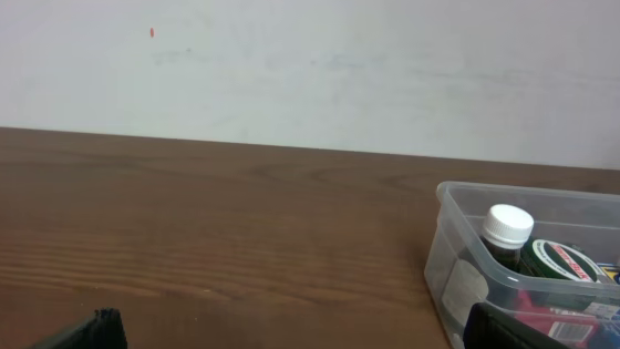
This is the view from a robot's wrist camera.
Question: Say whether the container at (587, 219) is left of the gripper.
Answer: No.

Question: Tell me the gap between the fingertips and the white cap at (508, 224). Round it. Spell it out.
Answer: Twenty-two centimetres.

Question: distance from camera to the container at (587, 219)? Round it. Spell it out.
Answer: Thirty-three centimetres.

